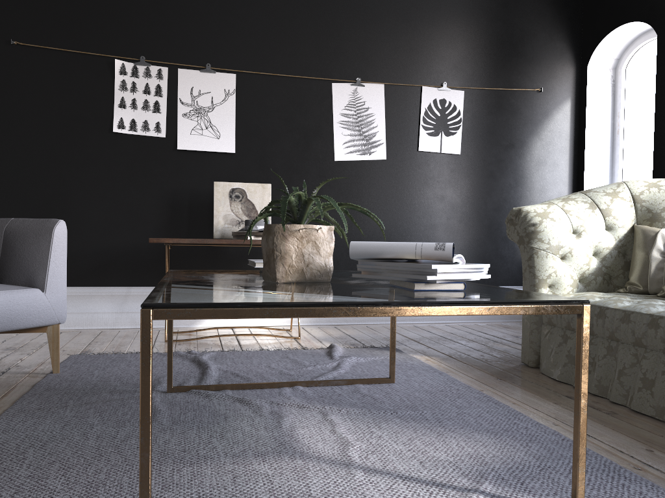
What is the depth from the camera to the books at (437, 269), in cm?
179.7
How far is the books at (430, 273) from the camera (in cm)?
181.6
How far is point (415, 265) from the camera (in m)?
1.782
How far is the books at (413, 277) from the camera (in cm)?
184.2
